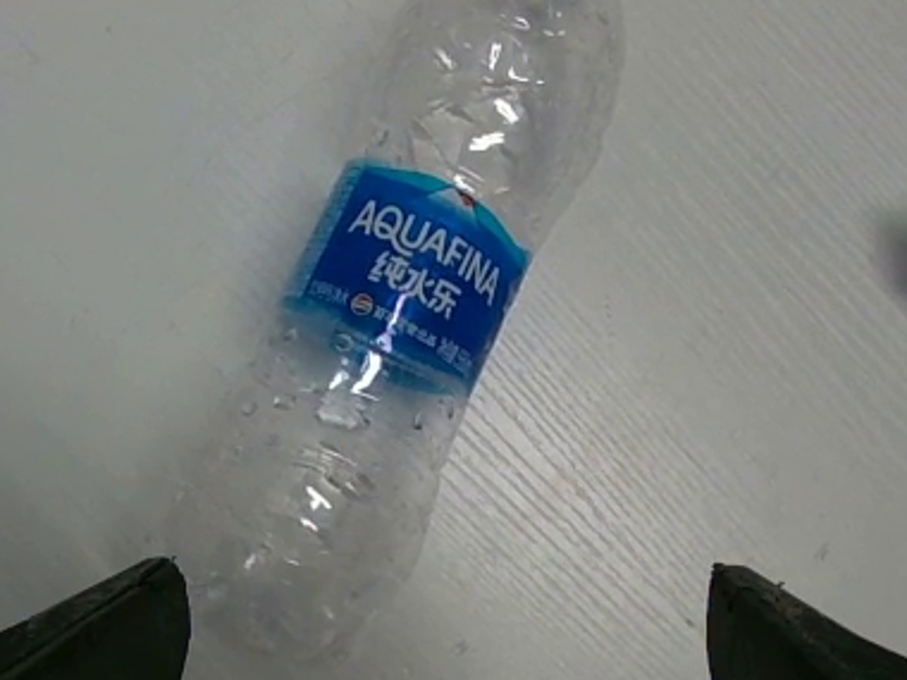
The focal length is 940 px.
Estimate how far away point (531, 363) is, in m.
0.294
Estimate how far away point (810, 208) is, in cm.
31.1
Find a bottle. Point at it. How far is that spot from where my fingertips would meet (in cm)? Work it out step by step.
Where the fingertips would meet: pixel (442, 584), depth ~ 14.9 cm
Bottle: pixel (299, 530), depth ~ 22.9 cm
Ahead = object depth - fingertip depth = 22.9 - 14.9 = 8.0 cm
Right of the fingertips ~ -3.8 cm
Down from the fingertips ~ -0.4 cm
Total distance = sqrt(ahead**2 + right**2 + down**2) = sqrt(8.0**2 + (-3.8)**2 + (-0.4)**2) = 8.9 cm
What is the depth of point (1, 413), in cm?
26.5
